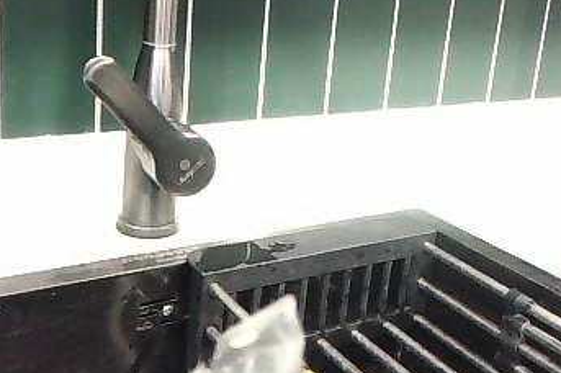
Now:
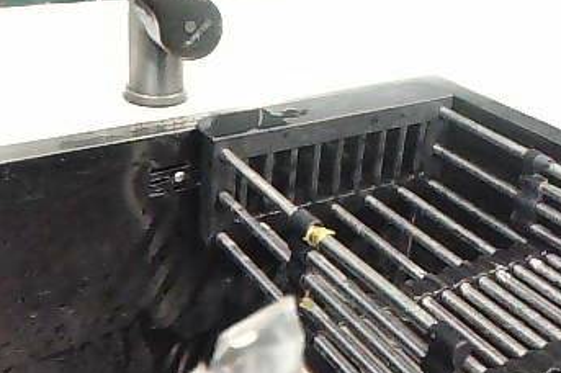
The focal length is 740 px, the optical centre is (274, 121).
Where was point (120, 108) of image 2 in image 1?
[112, 239]
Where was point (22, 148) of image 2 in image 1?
[14, 281]
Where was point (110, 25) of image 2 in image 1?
[107, 156]
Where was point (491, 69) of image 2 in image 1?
[473, 203]
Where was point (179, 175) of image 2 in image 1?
[167, 309]
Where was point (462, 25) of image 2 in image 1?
[445, 157]
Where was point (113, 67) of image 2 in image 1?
[107, 198]
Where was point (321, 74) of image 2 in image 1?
[309, 206]
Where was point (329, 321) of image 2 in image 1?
out of view
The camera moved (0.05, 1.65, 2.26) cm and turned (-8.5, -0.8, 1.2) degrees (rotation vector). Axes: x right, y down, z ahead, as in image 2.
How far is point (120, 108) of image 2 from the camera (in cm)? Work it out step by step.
In image 1: (112, 239)
Lens distortion: small
Without the rotation = (112, 239) rotated by (8.5, 0.8, -1.2) degrees = (126, 131)
Shift in y = 131 - 108 = 23 px
Pixels from centre = 131 - 121 = 10 px
Depth = (focal length · move down - pixels from centre · move ahead) / shift = (740 · 1.65 - 10 · 2.26) / 23 = (1221 - 22.6) / 23 = 1198.4 / 23 = 52.1 cm
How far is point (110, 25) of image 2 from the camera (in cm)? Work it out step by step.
In image 1: (107, 156)
Lens distortion: small
Without the rotation = (107, 156) rotated by (8.5, 0.8, -1.2) degrees = (117, 49)
Shift in y = 49 - 25 = 24 px
Pixels from centre = 49 - 121 = -72 px
Depth = (focal length · move down - pixels from centre · move ahead) / shift = (740 · 1.65 - (-72) · 2.26) / 24 = (1221 - (-162.72)) / 24 = 1383.72 / 24 = 57.7 cm
